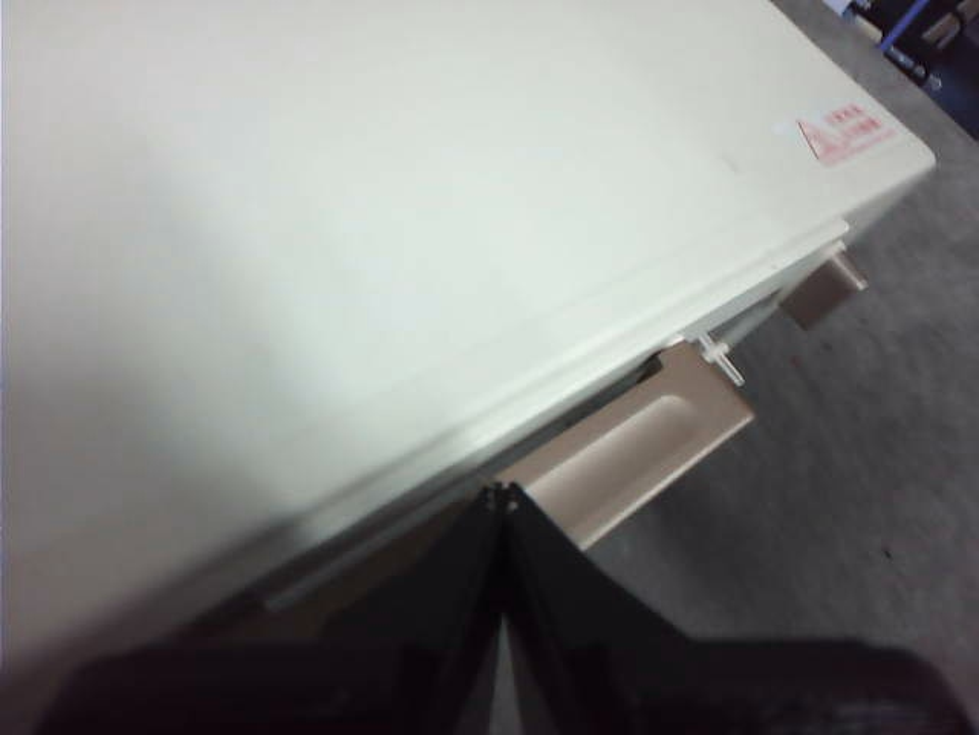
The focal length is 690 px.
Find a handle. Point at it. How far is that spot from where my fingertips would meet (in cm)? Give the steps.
Where the fingertips would meet: pixel (501, 508), depth ~ 13.3 cm
Handle: pixel (643, 443), depth ~ 15.5 cm
Ahead = object depth - fingertip depth = 15.5 - 13.3 = 2.2 cm
Right of the fingertips ~ 3.2 cm
Down from the fingertips ~ -1.0 cm
Distance = sqrt(ahead**2 + right**2 + down**2) = sqrt(2.2**2 + 3.2**2 + (-1.0)**2) = 4.0 cm
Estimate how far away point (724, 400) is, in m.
0.17
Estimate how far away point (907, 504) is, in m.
0.43
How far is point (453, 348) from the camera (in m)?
0.14
